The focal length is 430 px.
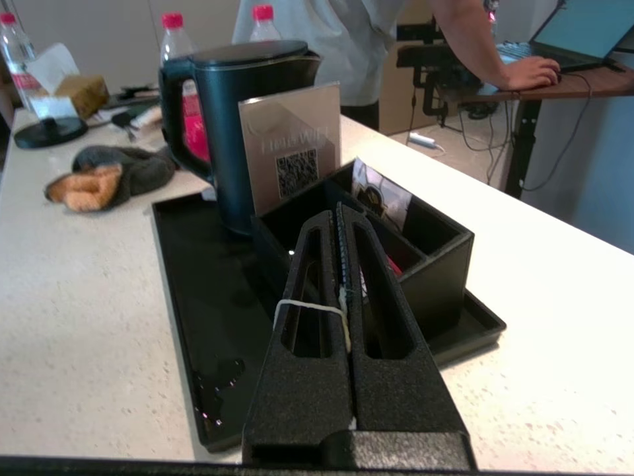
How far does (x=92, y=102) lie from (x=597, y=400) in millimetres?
1028

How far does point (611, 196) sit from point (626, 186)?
0.06m

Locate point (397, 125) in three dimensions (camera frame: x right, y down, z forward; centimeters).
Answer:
(53.4, -75.2, 287.9)

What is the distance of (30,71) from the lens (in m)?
0.86

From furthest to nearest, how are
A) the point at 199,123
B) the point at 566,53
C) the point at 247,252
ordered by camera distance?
1. the point at 566,53
2. the point at 199,123
3. the point at 247,252

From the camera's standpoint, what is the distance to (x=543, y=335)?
0.34 meters

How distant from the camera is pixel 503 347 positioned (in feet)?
1.10

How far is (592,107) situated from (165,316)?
1.50 m

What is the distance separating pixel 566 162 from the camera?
4.974 feet

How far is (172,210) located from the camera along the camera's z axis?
55.5 cm

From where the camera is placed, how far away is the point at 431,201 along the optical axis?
53.2 cm

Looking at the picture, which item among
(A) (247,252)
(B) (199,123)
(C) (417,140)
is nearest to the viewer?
(A) (247,252)

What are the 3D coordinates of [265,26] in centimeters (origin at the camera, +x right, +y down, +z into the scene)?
(-8.1, -33.0, 66.4)

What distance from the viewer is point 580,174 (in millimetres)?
1486

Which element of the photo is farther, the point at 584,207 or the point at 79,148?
the point at 584,207

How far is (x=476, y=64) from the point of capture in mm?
981

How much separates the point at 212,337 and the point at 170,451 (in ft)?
0.33

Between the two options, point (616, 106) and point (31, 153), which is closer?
point (31, 153)

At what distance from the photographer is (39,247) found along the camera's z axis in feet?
1.64

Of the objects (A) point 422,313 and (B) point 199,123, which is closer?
(A) point 422,313

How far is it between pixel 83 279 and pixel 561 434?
1.465 ft

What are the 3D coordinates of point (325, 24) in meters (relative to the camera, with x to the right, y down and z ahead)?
(0.020, -0.505, 1.009)

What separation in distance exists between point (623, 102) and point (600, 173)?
23.0 cm
